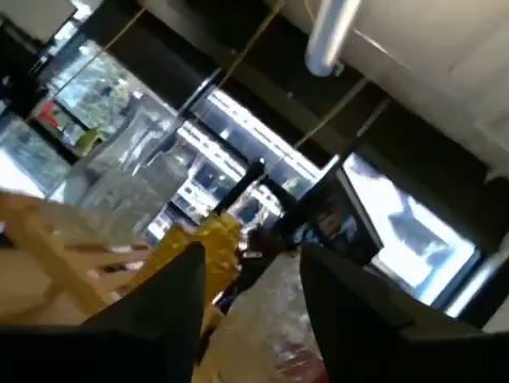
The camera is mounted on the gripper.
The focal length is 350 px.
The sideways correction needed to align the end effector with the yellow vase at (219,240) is 0.011 m left.
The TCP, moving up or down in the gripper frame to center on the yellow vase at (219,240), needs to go 0.072 m down.
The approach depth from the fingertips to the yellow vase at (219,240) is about 0.149 m.
